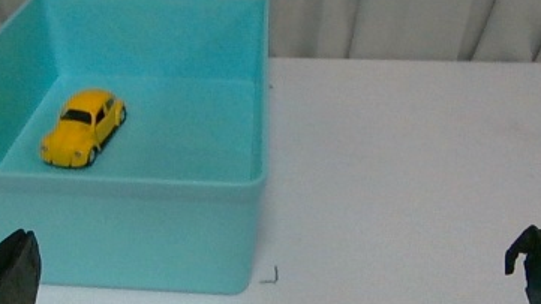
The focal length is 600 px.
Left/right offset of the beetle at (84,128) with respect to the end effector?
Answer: 12.1 cm to the left
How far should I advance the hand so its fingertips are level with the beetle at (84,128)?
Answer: 35.8 cm
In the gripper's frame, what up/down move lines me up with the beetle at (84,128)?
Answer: 20.0 cm down
